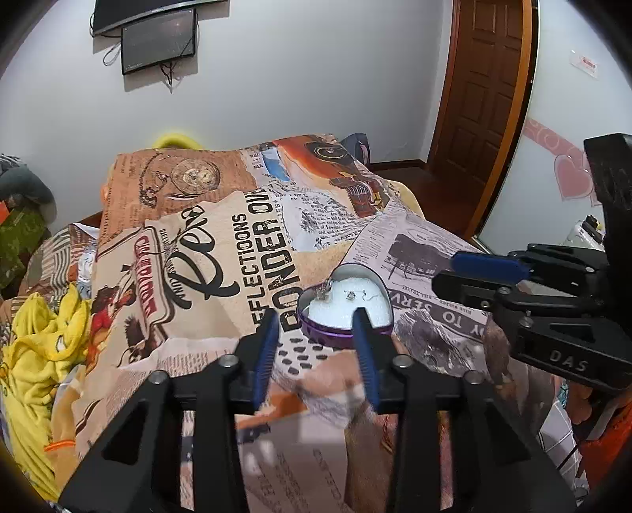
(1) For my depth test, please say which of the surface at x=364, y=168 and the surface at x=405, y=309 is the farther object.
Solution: The surface at x=364, y=168.
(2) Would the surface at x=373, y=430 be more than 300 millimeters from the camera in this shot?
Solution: No.
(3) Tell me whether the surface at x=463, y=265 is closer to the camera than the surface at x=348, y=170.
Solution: Yes.
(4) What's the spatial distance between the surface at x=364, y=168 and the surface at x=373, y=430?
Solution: About 700 millimeters.
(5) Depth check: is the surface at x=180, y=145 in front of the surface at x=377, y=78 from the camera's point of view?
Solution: Yes.
